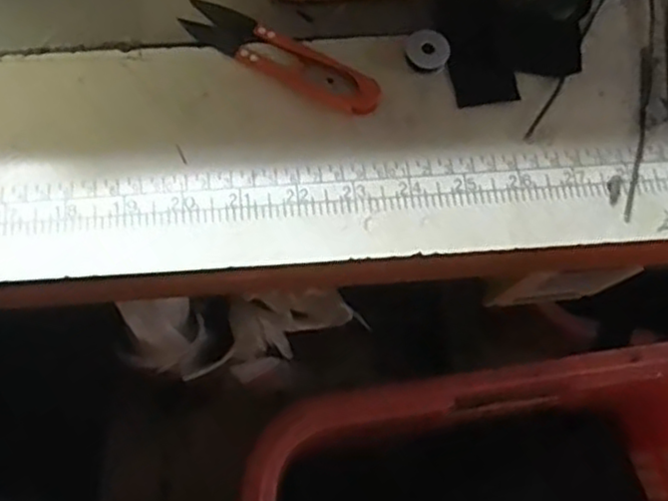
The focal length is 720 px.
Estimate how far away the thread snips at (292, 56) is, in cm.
33.1
